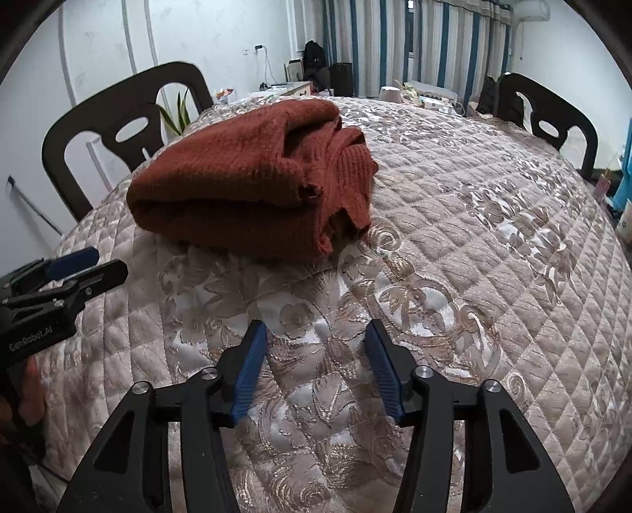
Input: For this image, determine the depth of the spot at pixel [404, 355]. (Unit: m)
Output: Relative to the camera, the spot at pixel [404, 355] sits at a depth of 0.085 metres.
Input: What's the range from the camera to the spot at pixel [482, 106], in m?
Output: The spot at pixel [482, 106] appears at a camera distance of 1.880 metres.
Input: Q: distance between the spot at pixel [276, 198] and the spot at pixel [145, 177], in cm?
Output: Taking depth into account, the spot at pixel [276, 198] and the spot at pixel [145, 177] are 10.9 centimetres apart.
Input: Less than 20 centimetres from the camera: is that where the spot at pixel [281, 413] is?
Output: Yes.
